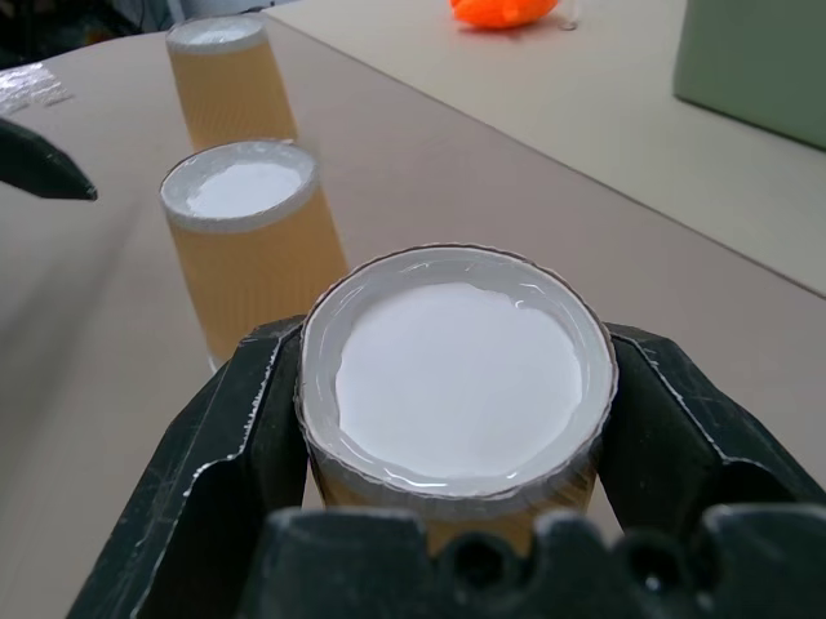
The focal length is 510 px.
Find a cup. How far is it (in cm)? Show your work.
Position in the image: (245, 205)
Endpoints: (182, 267), (332, 221)
Span in the image = √((332 - 182)² + (267 - 221)²) = 157 px
Actual span ≈ 5.7 cm
Distance = focal length · actual span / span in the image = 510 · 5.7 / 157 = 18.5 cm
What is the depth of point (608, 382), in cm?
7.4
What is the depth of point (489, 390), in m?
0.078
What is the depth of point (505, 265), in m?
0.092
